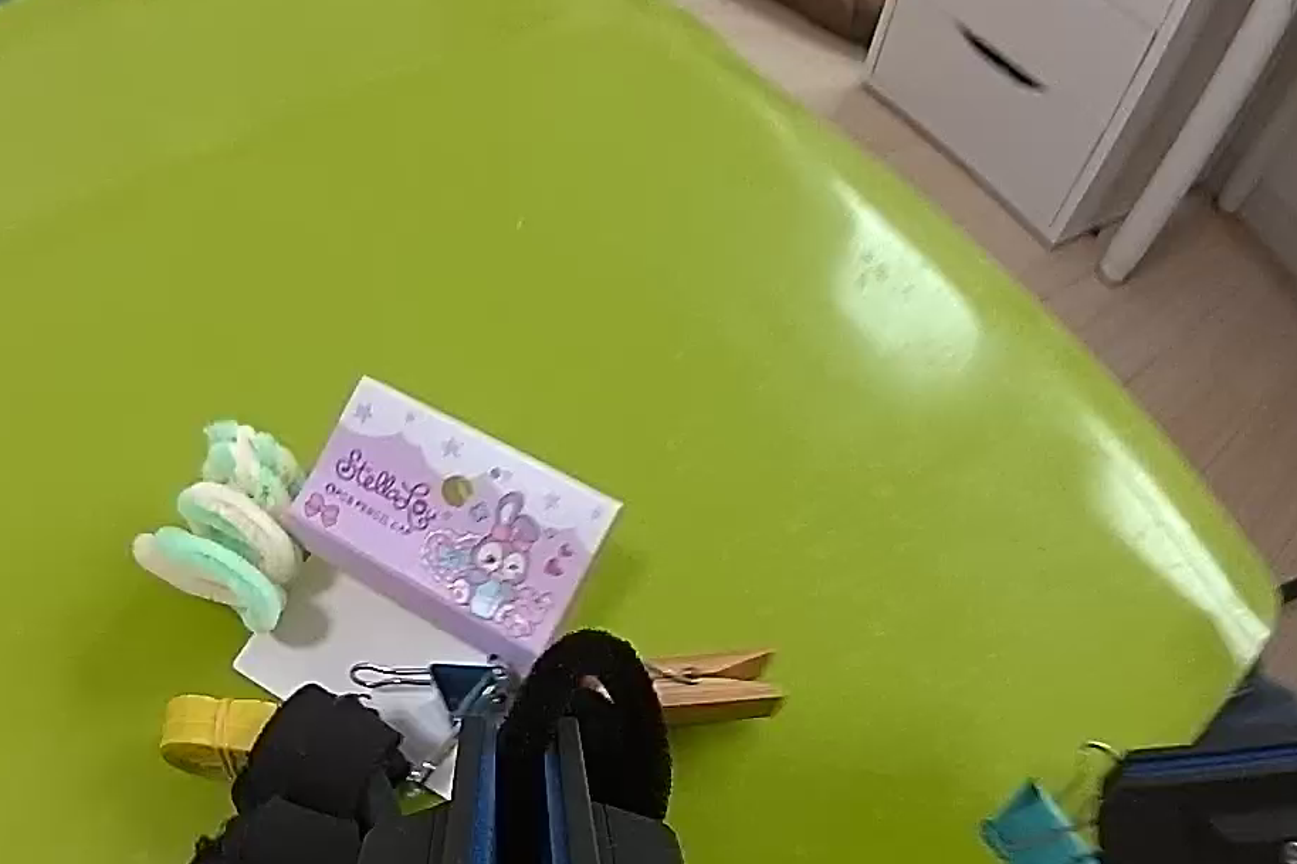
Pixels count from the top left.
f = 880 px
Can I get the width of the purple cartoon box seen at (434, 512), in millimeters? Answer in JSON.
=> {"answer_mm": 39}
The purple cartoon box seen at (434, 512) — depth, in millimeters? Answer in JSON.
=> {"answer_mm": 182}
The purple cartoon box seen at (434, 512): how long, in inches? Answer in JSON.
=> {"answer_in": 2.5}
